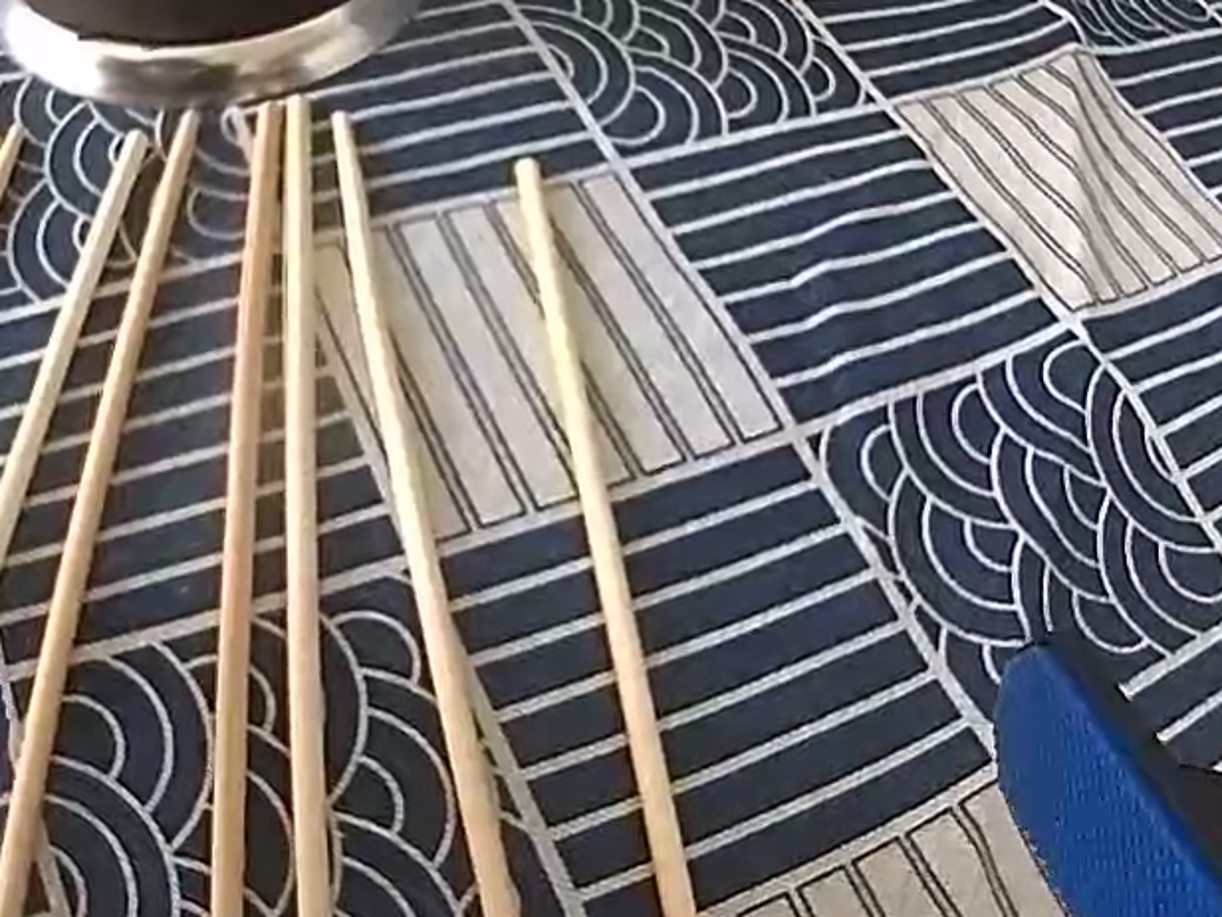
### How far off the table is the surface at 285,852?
0.0cm.

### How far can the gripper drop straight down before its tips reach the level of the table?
6.3cm.

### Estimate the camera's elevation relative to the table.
18.6cm.

